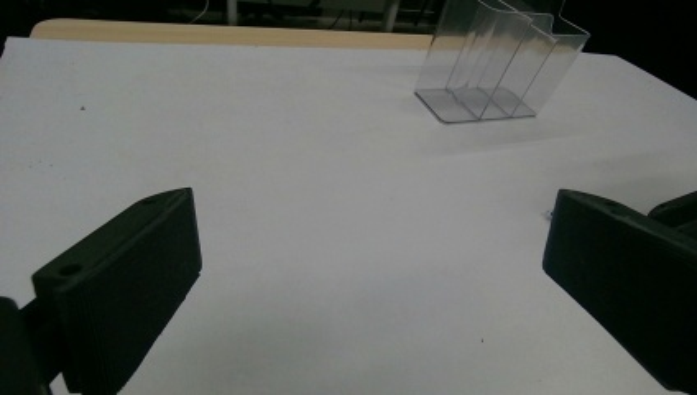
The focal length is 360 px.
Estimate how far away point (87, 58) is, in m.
0.294
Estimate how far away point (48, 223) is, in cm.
18.5
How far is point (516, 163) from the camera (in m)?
0.309
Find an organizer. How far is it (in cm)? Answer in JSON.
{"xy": [503, 50], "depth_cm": 29.2}
